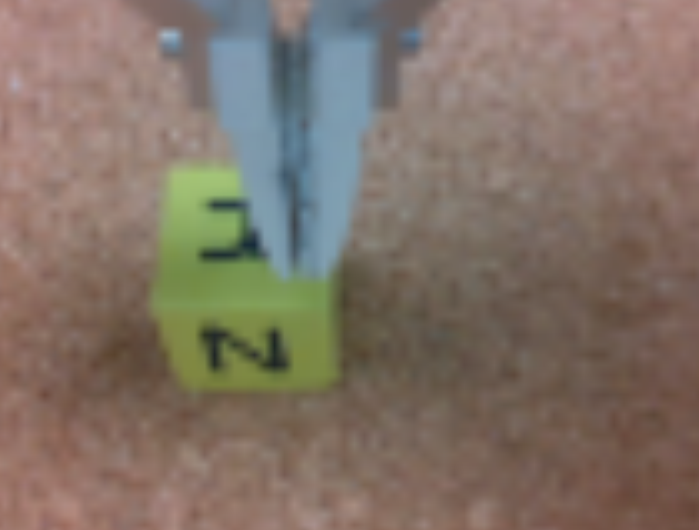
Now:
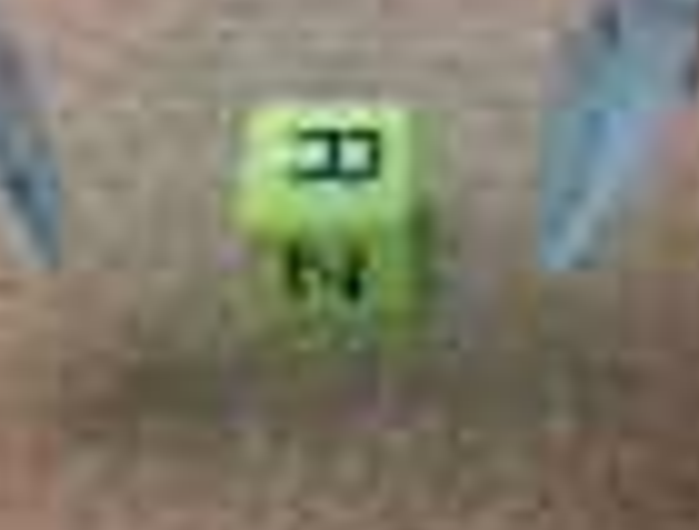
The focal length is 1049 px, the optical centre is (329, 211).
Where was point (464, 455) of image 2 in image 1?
out of view
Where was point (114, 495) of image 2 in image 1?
out of view
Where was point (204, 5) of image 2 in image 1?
[135, 27]
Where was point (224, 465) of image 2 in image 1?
out of view
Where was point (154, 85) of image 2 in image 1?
[79, 118]
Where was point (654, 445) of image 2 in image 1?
out of view
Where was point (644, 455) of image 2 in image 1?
out of view
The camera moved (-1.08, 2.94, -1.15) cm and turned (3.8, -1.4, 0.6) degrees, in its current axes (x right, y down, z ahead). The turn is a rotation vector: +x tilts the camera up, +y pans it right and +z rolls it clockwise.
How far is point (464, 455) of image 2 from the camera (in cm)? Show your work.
In image 1: out of view, so can't triangulate
Depth by eye ~ 21.3 cm
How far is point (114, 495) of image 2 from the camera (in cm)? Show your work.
In image 1: out of view, so can't triangulate
Depth by eye ~ 21.5 cm
